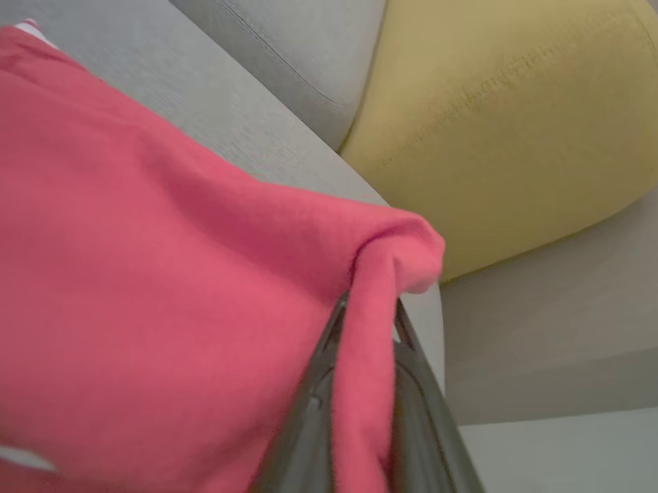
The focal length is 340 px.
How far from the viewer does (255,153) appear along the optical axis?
29.9 centimetres

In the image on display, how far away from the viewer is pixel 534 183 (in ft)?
1.371

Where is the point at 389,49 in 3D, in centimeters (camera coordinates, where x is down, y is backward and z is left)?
(-34.0, -60.0, -10.6)

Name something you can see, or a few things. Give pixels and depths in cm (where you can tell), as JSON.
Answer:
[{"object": "yellow backrest", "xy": [513, 116], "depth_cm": 37.1}, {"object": "garment", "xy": [96, 239]}]

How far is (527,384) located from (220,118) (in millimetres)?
506

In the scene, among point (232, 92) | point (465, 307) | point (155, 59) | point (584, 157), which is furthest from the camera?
point (465, 307)

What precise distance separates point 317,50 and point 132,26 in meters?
0.305

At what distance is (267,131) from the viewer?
0.326m

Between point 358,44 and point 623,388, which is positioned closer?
point 623,388

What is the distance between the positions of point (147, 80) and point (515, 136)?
365 mm

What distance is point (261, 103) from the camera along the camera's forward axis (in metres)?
0.338

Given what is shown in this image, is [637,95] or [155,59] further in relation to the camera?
[637,95]

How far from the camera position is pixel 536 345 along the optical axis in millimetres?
442

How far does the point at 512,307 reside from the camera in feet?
1.636

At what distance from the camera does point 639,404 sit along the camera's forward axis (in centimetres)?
39.7

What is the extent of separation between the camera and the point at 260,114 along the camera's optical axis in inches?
13.03

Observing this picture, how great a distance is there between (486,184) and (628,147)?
16.6 cm

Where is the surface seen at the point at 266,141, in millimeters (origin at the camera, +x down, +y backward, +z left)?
(-94, -318, 55)
